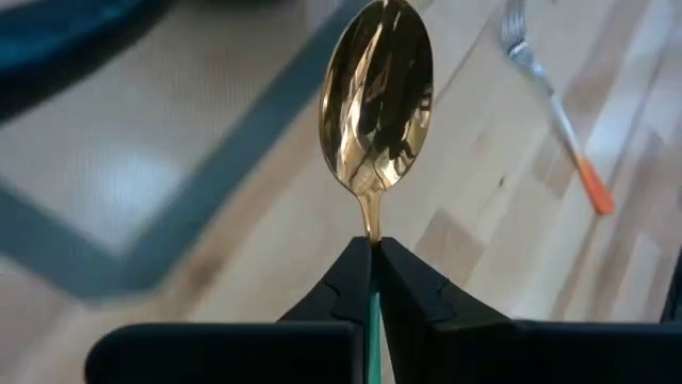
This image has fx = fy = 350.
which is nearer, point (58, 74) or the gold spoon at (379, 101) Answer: the gold spoon at (379, 101)
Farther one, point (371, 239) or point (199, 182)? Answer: point (199, 182)
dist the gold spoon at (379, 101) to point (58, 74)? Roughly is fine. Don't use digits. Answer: seven inches
